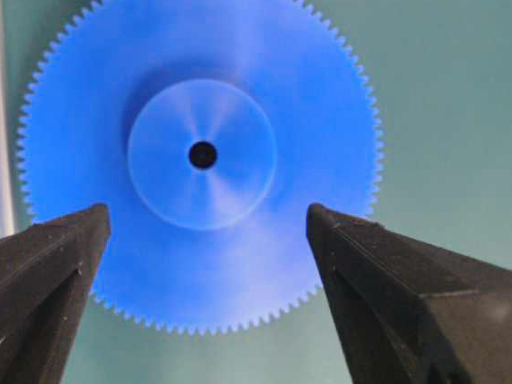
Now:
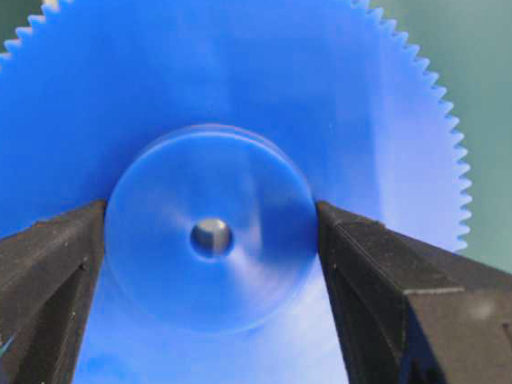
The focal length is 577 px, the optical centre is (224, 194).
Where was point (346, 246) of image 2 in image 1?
on the gripper
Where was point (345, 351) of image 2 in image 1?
on the gripper
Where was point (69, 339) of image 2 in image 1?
on the gripper
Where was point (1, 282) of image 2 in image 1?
on the gripper
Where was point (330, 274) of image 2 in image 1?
on the gripper
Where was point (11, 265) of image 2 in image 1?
on the gripper
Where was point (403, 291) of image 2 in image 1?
on the gripper
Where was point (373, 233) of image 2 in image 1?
on the gripper
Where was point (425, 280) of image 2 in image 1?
on the gripper
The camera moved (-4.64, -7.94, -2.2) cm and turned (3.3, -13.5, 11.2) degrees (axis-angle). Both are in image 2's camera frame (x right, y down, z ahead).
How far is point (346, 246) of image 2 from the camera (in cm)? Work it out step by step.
In image 1: it moves with the camera, so can't triangulate
Estimated depth ≈ 12.8 cm
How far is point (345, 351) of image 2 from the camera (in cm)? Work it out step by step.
In image 1: it moves with the camera, so can't triangulate
Estimated depth ≈ 13.4 cm
